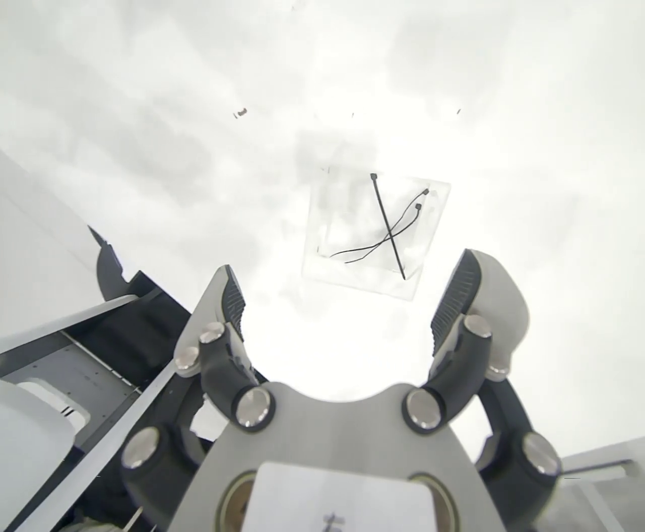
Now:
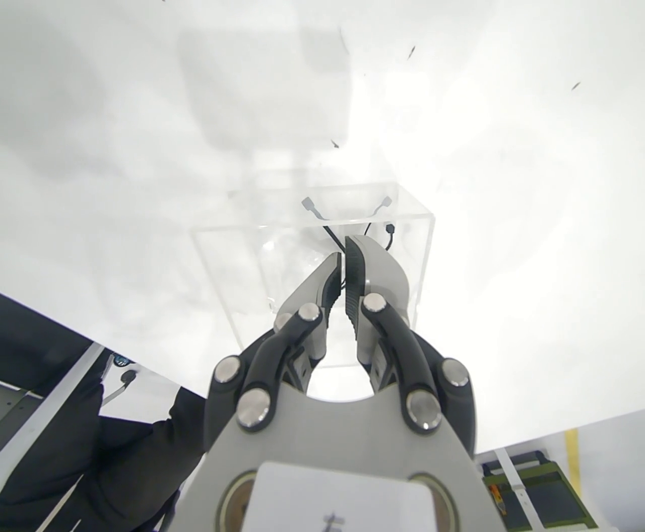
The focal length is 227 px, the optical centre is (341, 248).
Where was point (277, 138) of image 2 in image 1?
[289, 170]
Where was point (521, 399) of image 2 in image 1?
[543, 389]
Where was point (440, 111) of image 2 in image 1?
[377, 140]
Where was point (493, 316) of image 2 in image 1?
hidden
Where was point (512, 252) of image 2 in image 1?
[462, 226]
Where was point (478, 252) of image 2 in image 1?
[435, 228]
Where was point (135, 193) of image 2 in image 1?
[220, 211]
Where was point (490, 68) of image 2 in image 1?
[399, 114]
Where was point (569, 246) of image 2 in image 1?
[509, 217]
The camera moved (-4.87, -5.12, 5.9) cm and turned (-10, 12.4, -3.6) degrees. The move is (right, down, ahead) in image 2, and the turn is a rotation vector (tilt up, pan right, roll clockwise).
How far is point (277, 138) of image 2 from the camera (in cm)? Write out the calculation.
In image 1: (289, 170)
Lens distortion: small
Corrected for the turn = (289, 170) rotated by (10, -12.4, 3.6) degrees = (234, 108)
Shift in x = 234 - 277 = -43 px
Pixels from centre = 234 - 341 = -107 px
Depth = (focal length × move right - pixels from centre × move ahead) / shift = (227 × (-4.87) - (-107) × 5.9) / (-43) = (-1105.49 - (-631.3)) / (-43) = -474.19 / (-43) = 11.0 cm
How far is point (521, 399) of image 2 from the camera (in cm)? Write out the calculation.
In image 1: (543, 389)
Lens distortion: small
Corrected for the turn = (543, 389) rotated by (10, -12.4, 3.6) degrees = (451, 333)
Shift in x = 451 - 521 = -70 px
Pixels from centre = 451 - 341 = 110 px
Depth = (focal length × move right - pixels from centre × move ahead) / shift = (227 × (-4.87) - 110 × 5.9) / (-70) = (-1105.49 - 649) / (-70) = -1754.49 / (-70) = 25.1 cm
